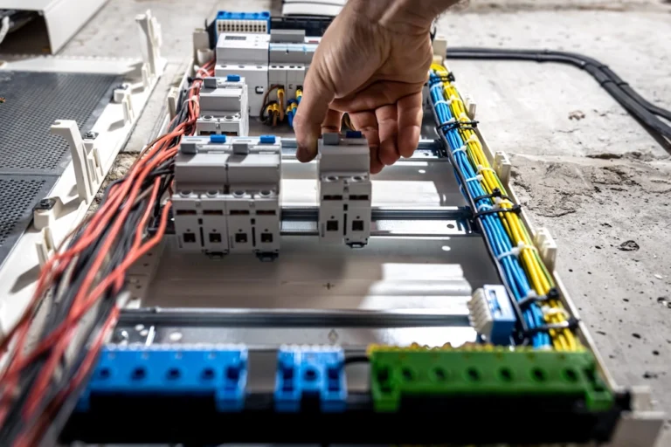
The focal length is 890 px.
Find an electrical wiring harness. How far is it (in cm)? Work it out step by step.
Location: (500, 224)
Opposite edges: (432, 67), (563, 350)
Span in pixels = sqrt((563 - 432)**2 + (350 - 67)**2) = 312 px
True span ~ 19.5 cm
Distance from the camera = focal length * true span / span in pixels = 890 * 19.5 / 312 = 55.6 cm
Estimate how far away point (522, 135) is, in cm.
80.6
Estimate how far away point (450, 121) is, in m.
0.677
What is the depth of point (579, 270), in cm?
62.3
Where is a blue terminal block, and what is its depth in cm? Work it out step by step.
Location: (171, 374)
Opposite edges: (93, 374), (246, 374)
Span in pixels = 246 - 93 = 153 px
True span ~ 7.6 cm
Distance from the camera = focal length * true span / span in pixels = 890 * 7.6 / 153 = 44.2 cm
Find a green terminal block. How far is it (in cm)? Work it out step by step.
Location: (484, 374)
Opposite edges: (372, 373), (606, 385)
Span in pixels = sqrt((606 - 372)**2 + (385 - 373)**2) = 234 px
True span ~ 11.7 cm
Distance from the camera = focal length * true span / span in pixels = 890 * 11.7 / 234 = 44.5 cm
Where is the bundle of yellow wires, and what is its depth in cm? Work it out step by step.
Location: (509, 218)
Opposite edges: (433, 64), (572, 349)
Span in pixels = sqrt((572 - 433)**2 + (349 - 64)**2) = 317 px
True span ~ 19.5 cm
Distance from the camera = focal length * true span / span in pixels = 890 * 19.5 / 317 = 54.7 cm
